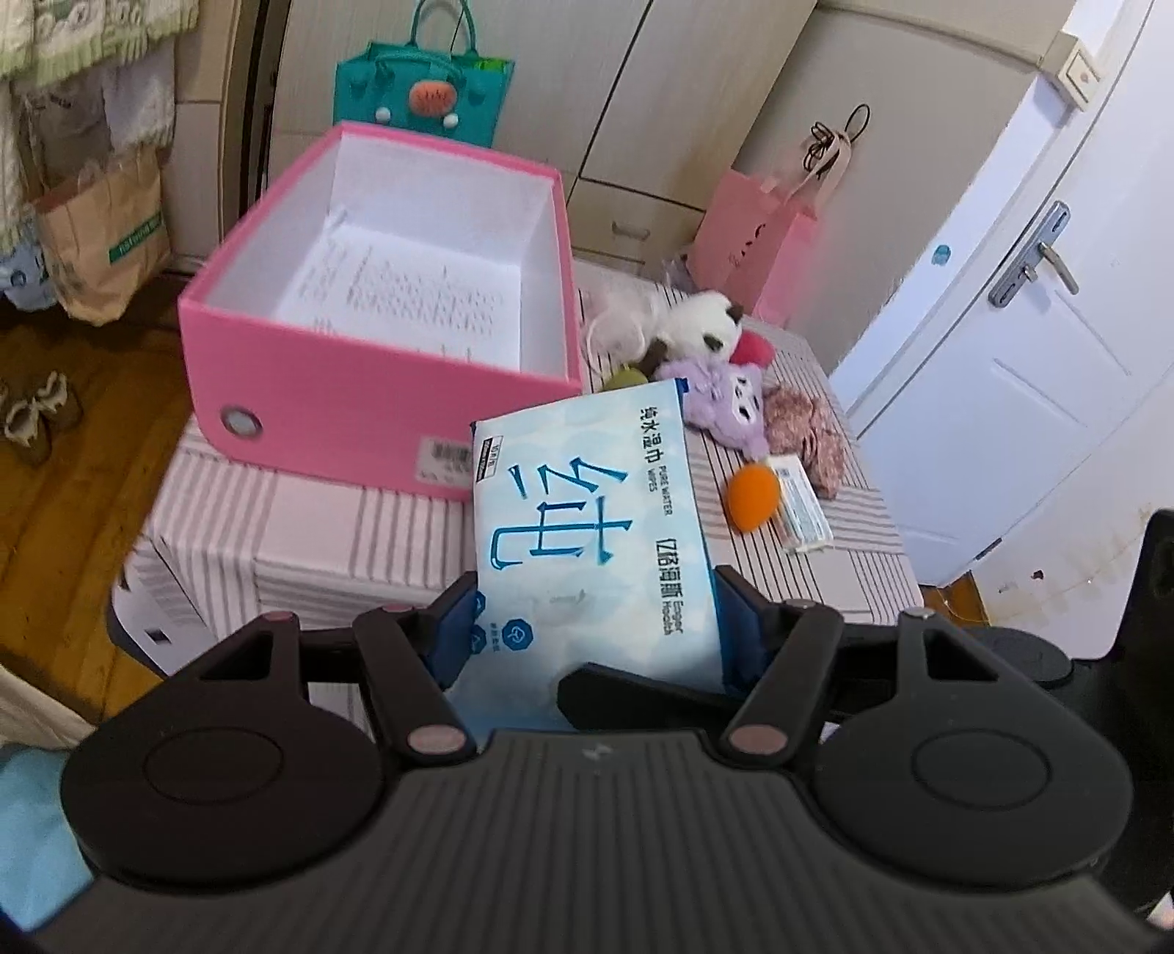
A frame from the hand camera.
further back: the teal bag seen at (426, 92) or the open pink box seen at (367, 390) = teal bag
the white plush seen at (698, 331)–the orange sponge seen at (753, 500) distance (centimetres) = 16.4
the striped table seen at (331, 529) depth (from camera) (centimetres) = 27.8
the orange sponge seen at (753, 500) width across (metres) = 0.045
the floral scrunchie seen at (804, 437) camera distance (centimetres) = 44.6
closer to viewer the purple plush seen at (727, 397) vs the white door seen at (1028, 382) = purple plush
